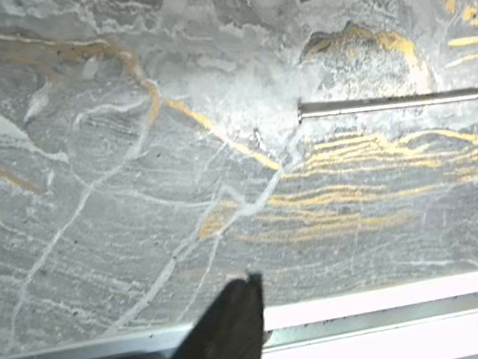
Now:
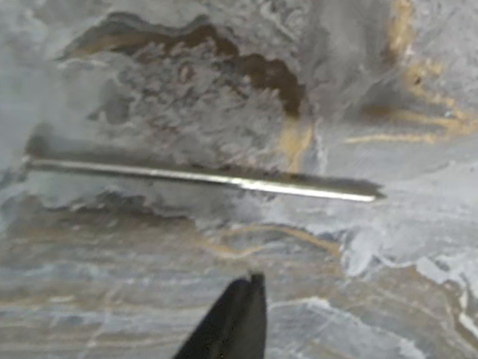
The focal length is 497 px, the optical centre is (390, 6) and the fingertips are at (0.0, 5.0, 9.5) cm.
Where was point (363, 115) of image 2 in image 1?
[451, 47]
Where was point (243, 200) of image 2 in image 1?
[406, 117]
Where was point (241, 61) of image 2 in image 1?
[375, 37]
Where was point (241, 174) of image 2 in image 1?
[399, 101]
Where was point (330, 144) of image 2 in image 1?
[440, 70]
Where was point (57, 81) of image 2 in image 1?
[300, 74]
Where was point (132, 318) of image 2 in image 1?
[374, 205]
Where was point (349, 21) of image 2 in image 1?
out of view
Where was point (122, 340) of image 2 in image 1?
[373, 220]
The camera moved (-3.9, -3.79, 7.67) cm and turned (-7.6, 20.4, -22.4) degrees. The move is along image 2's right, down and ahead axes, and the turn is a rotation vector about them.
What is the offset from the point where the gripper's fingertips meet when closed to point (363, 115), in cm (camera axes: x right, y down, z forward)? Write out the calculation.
In image 1: (451, 47)
Lens distortion: small
Without the rotation = (451, 47) rotated by (7.6, -20.4, 22.4) degrees = (268, -32)
Disparity in y = -32 - 115 = -147 px
Pixels from centre = -32 - 6 = -38 px
Depth = (focal length × move down - pixels from centre × move ahead) / disparity = (497 × (-3.79) - (-38) × 7.67) / (-147) = (-1883.63 - (-291.46)) / (-147) = -1592.17 / (-147) = 10.8 cm
Right of the camera ≈ -0.6 cm
Down from the camera ≈ 2.2 cm
Offset = (right, down, depth) - fingertips = (-0.6, 2.2, 10.8) - (0.0, 5.0, 9.5) = (-0.6, -2.8, 1.3) cm
Is that point where the fingertips would close? no
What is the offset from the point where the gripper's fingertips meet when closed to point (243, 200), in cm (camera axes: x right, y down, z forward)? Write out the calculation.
In image 1: (406, 117)
Lens distortion: small
Without the rotation = (406, 117) rotated by (7.6, -20.4, 22.4) degrees = (195, 17)
Disparity in y = 17 - 200 = -183 px
Pixels from centre = 17 - 6 = 11 px
Depth = (focal length × move down - pixels from centre × move ahead) / disparity = (497 × (-3.79) - 11 × 7.67) / (-183) = (-1883.63 - 84.37) / (-183) = -1968 / (-183) = 10.8 cm
Right of the camera ≈ -3.2 cm
Down from the camera ≈ 3.9 cm
Offset = (right, down, depth) - fingertips = (-3.2, 3.9, 10.8) - (0.0, 5.0, 9.5) = (-3.2, -1.1, 1.3) cm
Is that point where the fingertips would close? no
